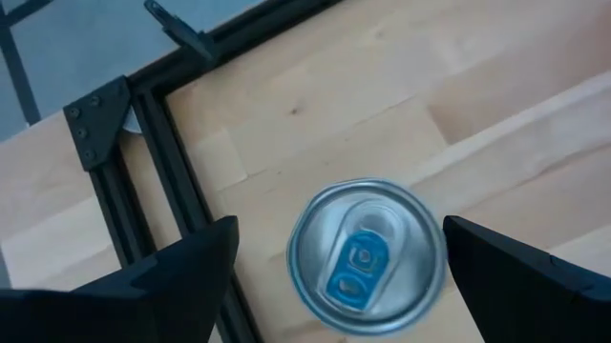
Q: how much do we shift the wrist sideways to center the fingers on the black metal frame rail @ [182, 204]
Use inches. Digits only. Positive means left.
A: 4.3
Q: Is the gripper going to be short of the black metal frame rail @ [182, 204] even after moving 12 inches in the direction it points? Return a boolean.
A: false
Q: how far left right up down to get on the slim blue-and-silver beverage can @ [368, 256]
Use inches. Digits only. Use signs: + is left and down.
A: [-0.4, 0.1]
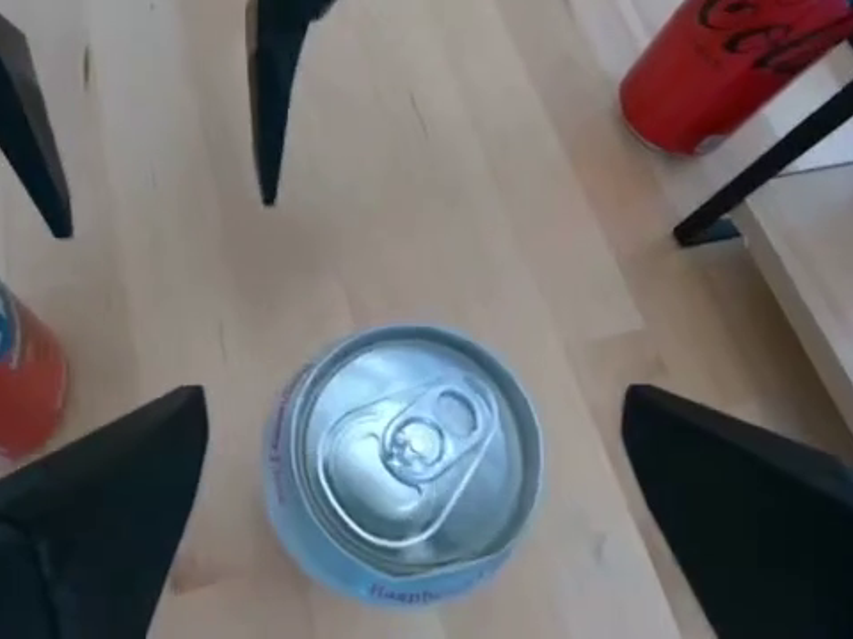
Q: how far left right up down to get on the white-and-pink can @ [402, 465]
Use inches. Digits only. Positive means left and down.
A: [0.0, 0.8]
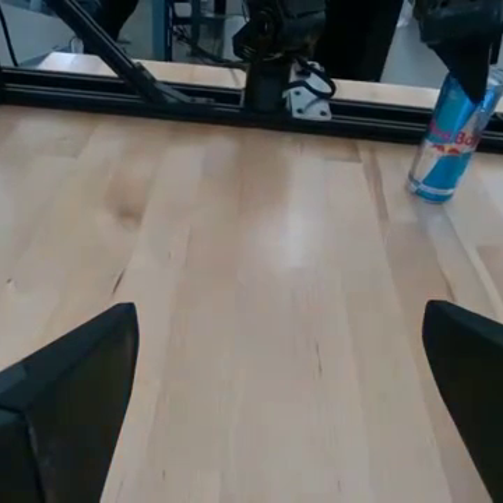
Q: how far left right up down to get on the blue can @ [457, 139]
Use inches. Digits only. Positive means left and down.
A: [-8.2, -0.1]
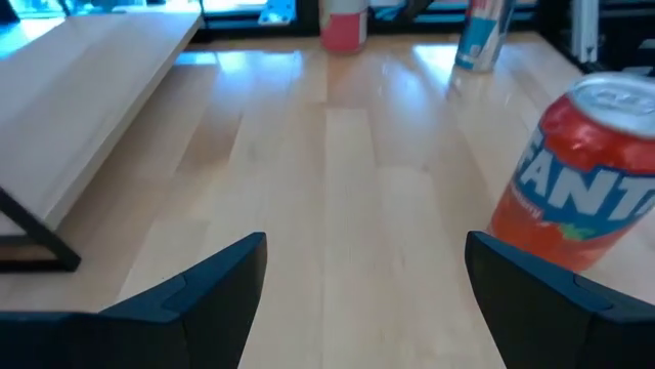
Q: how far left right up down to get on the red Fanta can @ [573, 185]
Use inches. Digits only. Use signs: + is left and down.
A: [-4.3, -0.1]
